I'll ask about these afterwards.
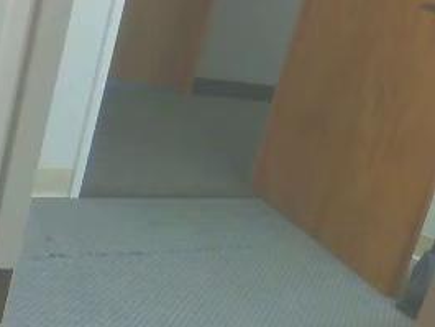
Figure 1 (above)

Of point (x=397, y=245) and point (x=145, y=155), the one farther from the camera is point (x=145, y=155).
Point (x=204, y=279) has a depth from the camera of 9.8 ft.
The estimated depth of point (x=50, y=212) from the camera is 10.5 ft.
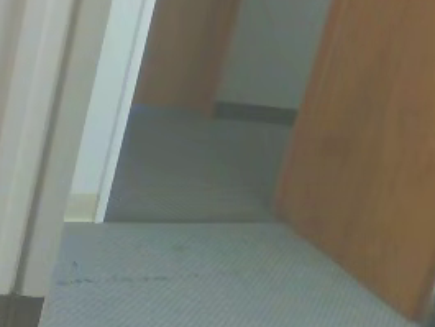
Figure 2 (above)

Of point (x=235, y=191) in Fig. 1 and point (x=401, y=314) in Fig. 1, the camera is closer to point (x=401, y=314) in Fig. 1.
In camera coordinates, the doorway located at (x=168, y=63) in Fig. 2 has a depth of 16.7 ft.
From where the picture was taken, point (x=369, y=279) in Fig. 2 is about 11.7 ft away.
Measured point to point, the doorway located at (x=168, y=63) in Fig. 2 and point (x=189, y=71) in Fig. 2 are 0.4 ft apart.
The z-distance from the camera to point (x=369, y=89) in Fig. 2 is 12.1 ft.
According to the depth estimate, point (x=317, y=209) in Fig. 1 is 12.3 ft from the camera.
